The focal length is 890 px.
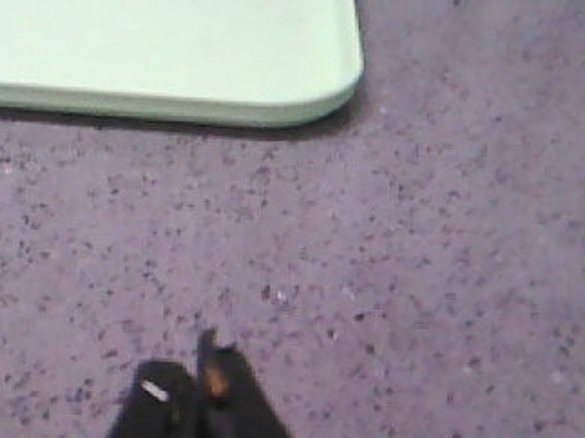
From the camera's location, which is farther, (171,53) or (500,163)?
(171,53)

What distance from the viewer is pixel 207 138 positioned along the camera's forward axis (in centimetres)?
28.4

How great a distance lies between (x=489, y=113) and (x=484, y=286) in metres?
0.098

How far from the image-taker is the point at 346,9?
359 millimetres

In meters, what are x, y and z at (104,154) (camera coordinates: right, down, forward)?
(-0.058, -0.020, 0.271)

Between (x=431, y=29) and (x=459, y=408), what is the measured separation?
0.210 m

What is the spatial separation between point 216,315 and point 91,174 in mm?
71

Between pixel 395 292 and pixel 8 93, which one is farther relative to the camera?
pixel 8 93

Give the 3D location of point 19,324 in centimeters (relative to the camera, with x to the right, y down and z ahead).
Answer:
(-6.4, 2.5, 20.5)

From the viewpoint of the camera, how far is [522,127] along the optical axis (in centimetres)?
31.0

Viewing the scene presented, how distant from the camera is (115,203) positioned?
250 mm

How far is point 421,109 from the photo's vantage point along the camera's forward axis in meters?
0.314

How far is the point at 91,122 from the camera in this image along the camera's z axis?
0.286m

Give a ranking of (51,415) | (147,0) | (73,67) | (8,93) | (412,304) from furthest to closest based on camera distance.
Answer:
(147,0)
(73,67)
(8,93)
(412,304)
(51,415)

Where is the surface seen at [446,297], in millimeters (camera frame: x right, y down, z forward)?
(38, 20, 232)

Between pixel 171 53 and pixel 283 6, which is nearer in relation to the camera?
pixel 171 53

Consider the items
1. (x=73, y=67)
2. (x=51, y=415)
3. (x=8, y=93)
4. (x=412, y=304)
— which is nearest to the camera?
(x=51, y=415)

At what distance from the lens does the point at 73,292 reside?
0.217 meters

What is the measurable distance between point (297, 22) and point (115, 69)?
0.278 ft

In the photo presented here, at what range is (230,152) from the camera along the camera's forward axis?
0.278m

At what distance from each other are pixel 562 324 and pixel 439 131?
0.308 ft

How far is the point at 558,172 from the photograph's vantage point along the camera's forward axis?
0.288m

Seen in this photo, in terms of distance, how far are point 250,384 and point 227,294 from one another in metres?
0.120
